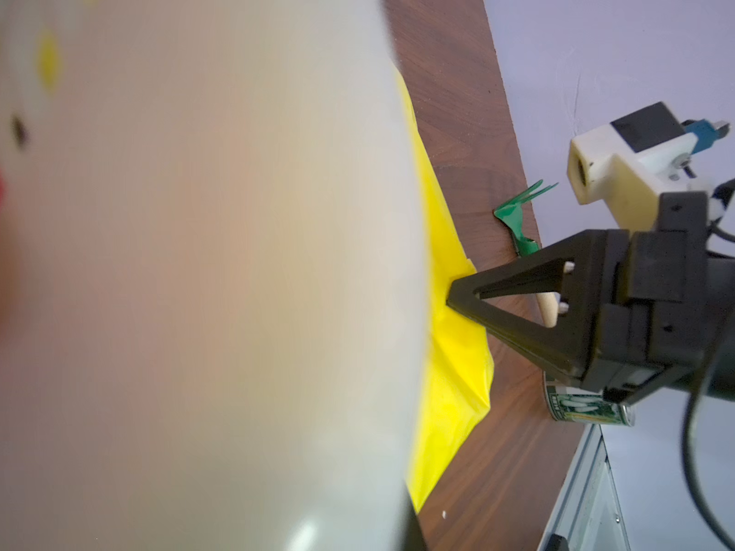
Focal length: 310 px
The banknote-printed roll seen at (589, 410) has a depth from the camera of 26.4 cm.
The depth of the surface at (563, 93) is 35.2 cm.
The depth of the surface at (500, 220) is 30.5 cm.
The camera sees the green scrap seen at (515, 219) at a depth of 31.3 cm.
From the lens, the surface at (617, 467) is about 38.4 cm away.
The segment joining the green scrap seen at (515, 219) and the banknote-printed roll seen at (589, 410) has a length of 17.9 cm.
